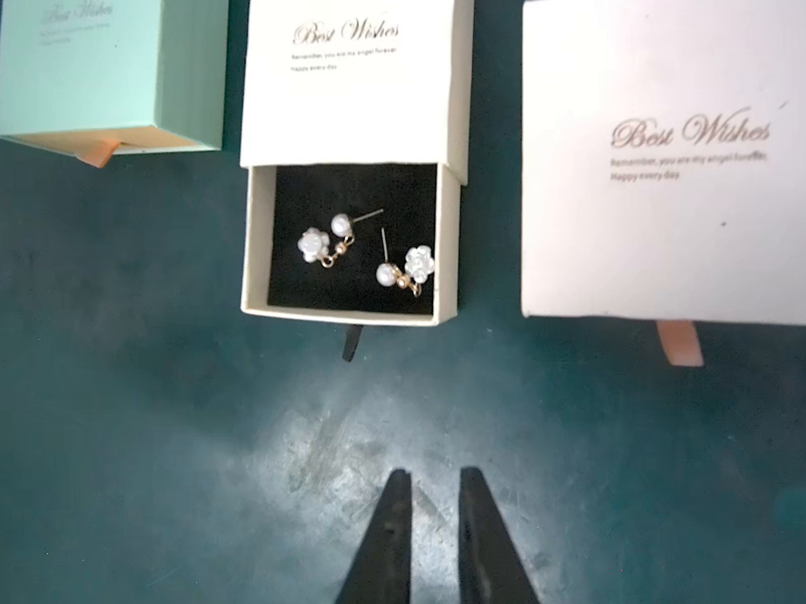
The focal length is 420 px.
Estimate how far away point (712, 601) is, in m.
0.146
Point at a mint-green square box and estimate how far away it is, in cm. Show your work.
Position in the image: (104, 18)
Endpoints: (0, 21), (227, 32)
Size in the image = sqrt((227 - 0)^2 + (32 - 21)^2) = 227 px
Physical size: about 10.4 cm
Distance = focal length * physical size / size in the image = 420 * 10.4 / 227 = 19.2 cm
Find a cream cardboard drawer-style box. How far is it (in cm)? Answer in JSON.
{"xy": [356, 37], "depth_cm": 15.1}
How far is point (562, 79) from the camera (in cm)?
13.2
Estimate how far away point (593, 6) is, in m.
0.132
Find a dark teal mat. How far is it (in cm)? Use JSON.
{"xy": [39, 441], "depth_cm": 22.6}
